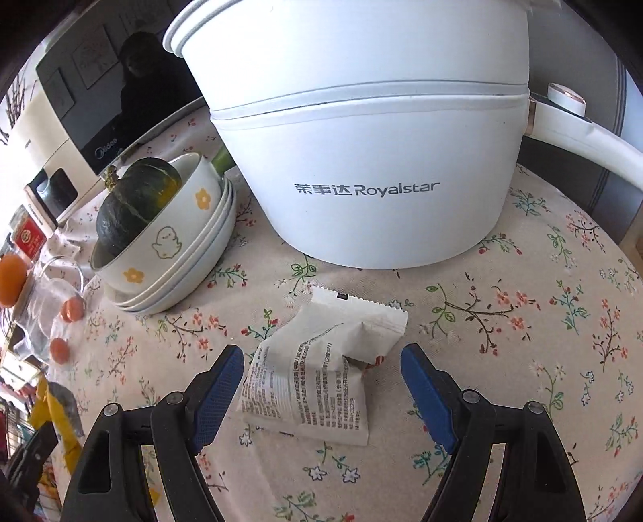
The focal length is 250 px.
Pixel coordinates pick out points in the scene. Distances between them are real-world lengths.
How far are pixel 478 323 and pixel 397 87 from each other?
132 mm

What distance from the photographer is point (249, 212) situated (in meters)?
0.240

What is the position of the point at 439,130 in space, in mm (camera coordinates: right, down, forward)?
(44, -58, 74)

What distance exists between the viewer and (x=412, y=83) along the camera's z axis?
0.195 ft

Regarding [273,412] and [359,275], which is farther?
[359,275]

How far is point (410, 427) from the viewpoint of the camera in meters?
0.108

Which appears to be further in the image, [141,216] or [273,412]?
[141,216]

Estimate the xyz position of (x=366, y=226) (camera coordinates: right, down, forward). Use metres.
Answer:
(0.022, -0.029, 0.123)

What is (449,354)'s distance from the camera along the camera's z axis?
0.124 metres

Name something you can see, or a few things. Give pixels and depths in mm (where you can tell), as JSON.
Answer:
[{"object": "yellow wrapper", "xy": [56, 414]}, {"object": "white printed wrapper", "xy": [322, 374], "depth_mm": 122}, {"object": "white Royalstar pot", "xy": [374, 161], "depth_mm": 89}]

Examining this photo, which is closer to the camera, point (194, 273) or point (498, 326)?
point (498, 326)

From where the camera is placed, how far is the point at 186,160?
0.603 ft

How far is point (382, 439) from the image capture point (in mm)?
108

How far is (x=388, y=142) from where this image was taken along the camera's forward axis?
0.267 ft

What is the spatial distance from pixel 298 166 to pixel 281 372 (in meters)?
0.105

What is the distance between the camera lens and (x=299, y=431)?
121mm

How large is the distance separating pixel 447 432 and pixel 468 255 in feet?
0.433

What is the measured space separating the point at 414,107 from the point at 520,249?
0.480 feet
